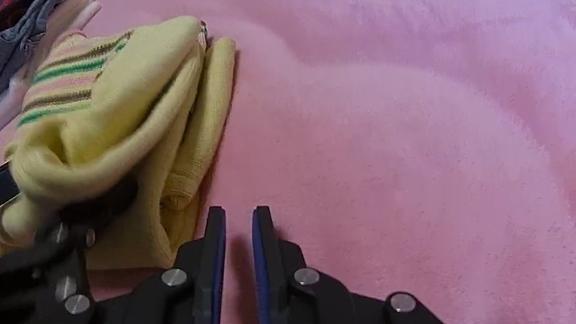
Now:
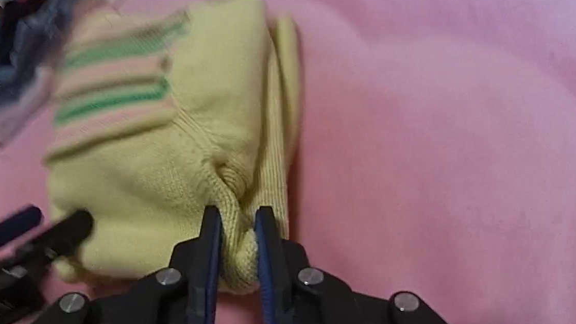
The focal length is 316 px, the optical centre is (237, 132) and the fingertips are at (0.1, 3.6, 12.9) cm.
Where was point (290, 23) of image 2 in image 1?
[228, 45]
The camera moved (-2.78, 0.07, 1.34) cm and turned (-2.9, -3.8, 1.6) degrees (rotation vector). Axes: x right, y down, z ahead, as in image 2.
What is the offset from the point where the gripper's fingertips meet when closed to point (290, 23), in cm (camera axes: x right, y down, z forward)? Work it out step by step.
In image 1: (228, 45)
Lens distortion: small
Without the rotation = (228, 45) rotated by (2.9, 3.8, -1.6) degrees = (246, 28)
Disparity in x = 246 - 290 = -44 px
Pixels from centre = 246 - 237 = 9 px
Depth = (focal length * move right - pixels from centre * move ahead) / disparity = (316 * (-2.78) - 9 * 1.34) / (-44) = (-878.48 - 12.06) / (-44) = -890.54 / (-44) = 20.2 cm
Right of the camera: about 3.5 cm
Down from the camera: about -7.3 cm
From the fingertips = (right, down, depth) - fingertips = (3.5, -7.3, 20.2) - (0.1, 3.6, 12.9) = (3.4, -10.9, 7.3) cm
Would the fingertips close on that exact spot? no
